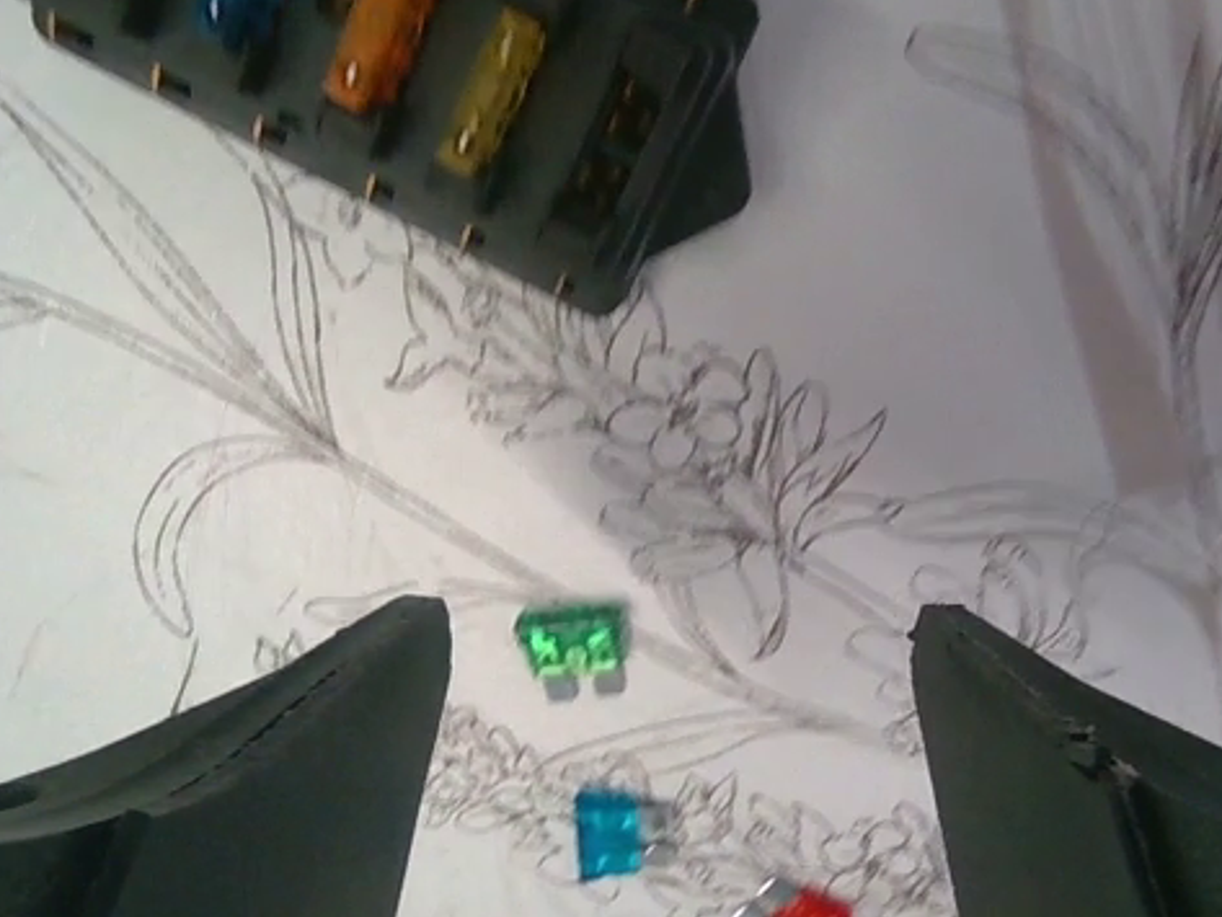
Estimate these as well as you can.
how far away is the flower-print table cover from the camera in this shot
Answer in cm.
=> 16.1
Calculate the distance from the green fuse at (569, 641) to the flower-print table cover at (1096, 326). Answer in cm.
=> 10.5
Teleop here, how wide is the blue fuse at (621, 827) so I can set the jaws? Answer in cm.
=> 1.8
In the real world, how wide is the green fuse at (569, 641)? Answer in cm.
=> 1.9
